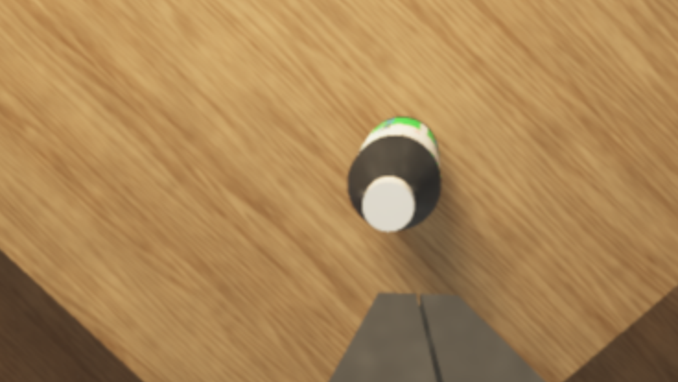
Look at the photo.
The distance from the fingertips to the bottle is 28.2 centimeters.
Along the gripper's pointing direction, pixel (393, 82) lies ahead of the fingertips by 44.5 centimeters.
